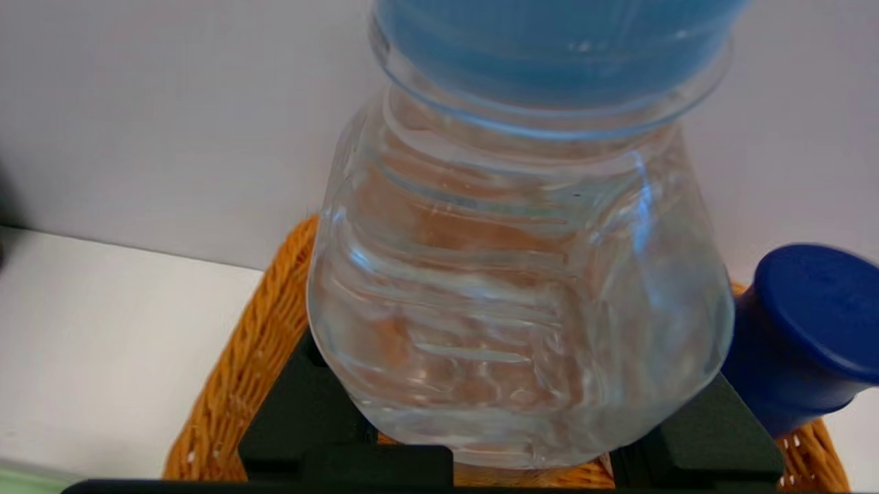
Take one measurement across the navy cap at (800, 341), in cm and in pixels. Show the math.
Physical size: about 6.1 cm
Edge pixels: (800, 243), (800, 425)
Apparent size = 425 - 243 = 182 px
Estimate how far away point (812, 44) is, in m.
0.175
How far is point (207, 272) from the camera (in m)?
0.356
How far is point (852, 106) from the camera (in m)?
0.191
